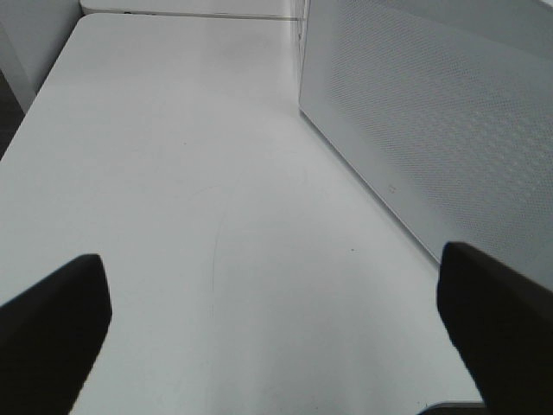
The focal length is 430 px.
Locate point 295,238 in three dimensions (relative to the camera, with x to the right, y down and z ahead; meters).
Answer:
(0.021, 0.051, 0.437)

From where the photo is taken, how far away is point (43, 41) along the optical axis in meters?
0.616

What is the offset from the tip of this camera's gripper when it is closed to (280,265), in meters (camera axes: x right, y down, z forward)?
(0.005, 0.044, 0.295)

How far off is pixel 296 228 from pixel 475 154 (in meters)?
0.188

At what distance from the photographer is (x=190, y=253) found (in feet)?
1.383

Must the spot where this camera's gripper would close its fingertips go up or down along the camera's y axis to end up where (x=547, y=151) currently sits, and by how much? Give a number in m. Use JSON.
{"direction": "up", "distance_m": 0.055}

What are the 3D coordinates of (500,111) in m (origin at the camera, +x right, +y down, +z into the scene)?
(0.155, -0.052, 0.295)

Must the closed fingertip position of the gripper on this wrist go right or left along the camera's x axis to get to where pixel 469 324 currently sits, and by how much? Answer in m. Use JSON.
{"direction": "right", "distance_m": 0.049}

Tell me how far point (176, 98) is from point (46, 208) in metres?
0.220

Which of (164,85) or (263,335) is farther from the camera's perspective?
(164,85)

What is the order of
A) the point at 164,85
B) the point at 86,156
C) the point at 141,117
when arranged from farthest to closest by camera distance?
the point at 164,85, the point at 141,117, the point at 86,156

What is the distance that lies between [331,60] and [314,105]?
0.079 metres

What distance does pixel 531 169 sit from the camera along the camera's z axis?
288 millimetres

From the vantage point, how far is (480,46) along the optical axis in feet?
0.955

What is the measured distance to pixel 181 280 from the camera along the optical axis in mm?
402

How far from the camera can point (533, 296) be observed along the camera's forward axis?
0.089 m

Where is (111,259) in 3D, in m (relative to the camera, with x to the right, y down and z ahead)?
(-0.157, 0.069, 0.414)

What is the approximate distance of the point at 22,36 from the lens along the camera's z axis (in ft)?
1.846

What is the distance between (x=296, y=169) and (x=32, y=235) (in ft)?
0.938

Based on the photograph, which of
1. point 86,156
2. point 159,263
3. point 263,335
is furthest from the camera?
point 86,156

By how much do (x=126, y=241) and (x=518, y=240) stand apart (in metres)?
0.347

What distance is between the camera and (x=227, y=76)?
0.615 meters

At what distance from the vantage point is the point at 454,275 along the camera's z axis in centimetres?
11.4

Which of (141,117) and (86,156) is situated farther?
(141,117)

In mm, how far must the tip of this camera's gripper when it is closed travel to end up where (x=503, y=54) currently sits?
246

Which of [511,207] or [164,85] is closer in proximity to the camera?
[511,207]

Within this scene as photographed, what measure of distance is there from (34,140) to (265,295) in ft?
1.132
